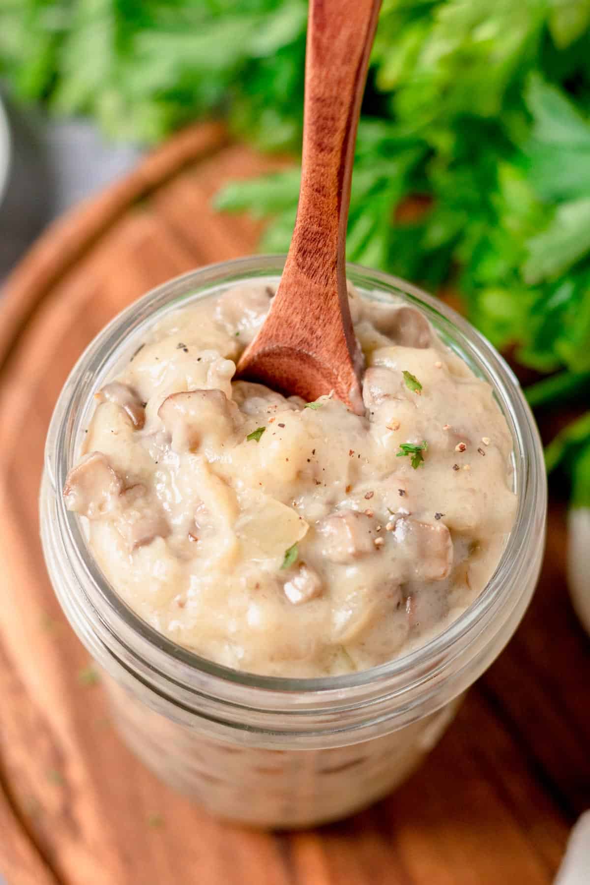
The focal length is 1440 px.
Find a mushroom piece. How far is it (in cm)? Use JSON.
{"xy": [196, 419], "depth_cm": 23.6}
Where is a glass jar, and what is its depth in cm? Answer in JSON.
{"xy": [257, 712], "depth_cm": 23.3}
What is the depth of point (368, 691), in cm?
23.2
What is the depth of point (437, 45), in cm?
31.7
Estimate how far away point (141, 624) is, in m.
0.231
